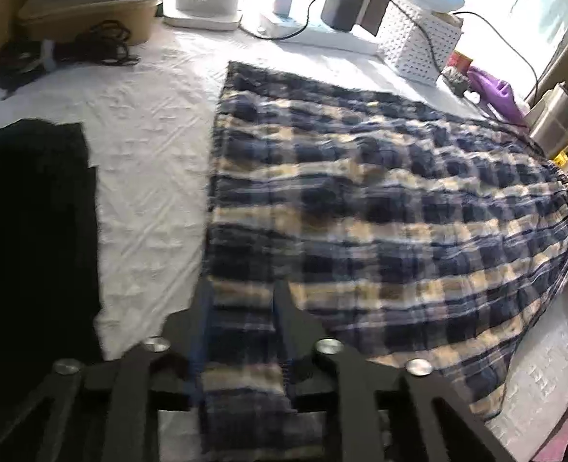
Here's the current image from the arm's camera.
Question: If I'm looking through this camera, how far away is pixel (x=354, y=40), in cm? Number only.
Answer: 36.2

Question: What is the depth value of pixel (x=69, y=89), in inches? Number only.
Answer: 7.1

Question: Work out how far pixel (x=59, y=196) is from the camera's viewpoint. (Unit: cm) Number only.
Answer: 12.7

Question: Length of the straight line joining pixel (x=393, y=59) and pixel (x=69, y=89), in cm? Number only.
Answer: 41.3

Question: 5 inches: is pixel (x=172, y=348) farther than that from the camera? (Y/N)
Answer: N

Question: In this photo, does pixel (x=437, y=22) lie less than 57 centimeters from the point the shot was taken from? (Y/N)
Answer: Y

